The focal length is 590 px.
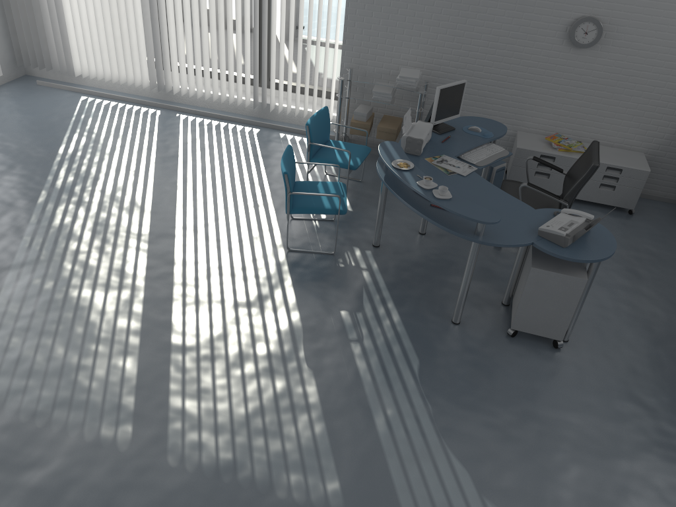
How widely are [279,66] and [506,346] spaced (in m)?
3.97

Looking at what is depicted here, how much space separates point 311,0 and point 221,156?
1838 millimetres

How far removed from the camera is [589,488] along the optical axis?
3165 mm

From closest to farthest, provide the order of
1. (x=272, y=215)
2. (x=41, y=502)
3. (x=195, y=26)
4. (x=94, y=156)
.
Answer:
(x=41, y=502)
(x=272, y=215)
(x=94, y=156)
(x=195, y=26)

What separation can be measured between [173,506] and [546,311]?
2.58 m

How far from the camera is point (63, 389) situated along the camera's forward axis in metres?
3.42

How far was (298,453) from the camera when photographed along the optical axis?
3.20 metres

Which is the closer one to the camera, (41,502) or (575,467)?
(41,502)

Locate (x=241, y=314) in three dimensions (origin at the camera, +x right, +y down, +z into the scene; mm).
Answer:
(-669, 426, 4080)

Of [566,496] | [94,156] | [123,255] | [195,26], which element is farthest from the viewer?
[195,26]

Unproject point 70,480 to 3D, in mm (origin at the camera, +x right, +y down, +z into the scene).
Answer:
(-1348, 1148, 2955)

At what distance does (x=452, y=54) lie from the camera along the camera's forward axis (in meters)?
5.79

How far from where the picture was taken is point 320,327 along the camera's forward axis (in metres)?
4.04

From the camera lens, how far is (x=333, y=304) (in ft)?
14.0

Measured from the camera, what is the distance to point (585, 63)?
5.52 m

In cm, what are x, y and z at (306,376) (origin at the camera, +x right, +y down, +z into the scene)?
(-20, 77, 366)

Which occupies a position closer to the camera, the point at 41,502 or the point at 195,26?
the point at 41,502

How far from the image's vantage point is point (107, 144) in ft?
19.8

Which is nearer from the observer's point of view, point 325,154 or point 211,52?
point 325,154

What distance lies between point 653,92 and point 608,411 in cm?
338

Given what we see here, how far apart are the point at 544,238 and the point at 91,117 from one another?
5170 mm

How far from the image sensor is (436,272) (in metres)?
4.67

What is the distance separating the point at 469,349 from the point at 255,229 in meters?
2.07
